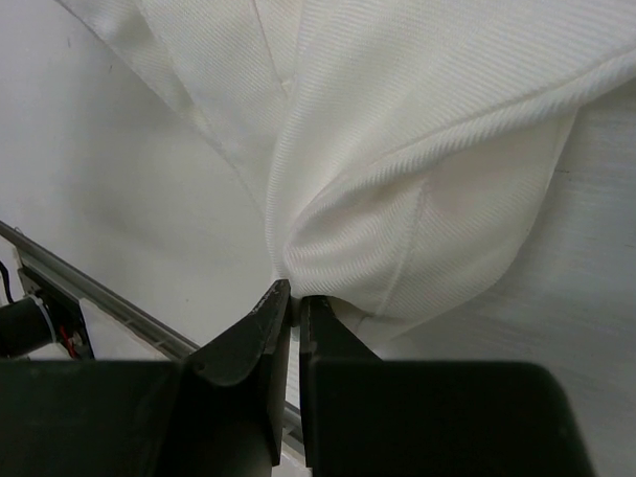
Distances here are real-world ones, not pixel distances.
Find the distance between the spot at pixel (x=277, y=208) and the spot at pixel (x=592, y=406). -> Approx. 12.3 cm
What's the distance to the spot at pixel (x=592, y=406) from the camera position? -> Approx. 13.1 cm
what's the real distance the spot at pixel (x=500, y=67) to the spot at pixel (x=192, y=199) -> Approx. 18.9 cm
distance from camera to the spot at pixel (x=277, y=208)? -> Approx. 14.3 cm
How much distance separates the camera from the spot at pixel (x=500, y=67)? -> Approx. 9.5 cm
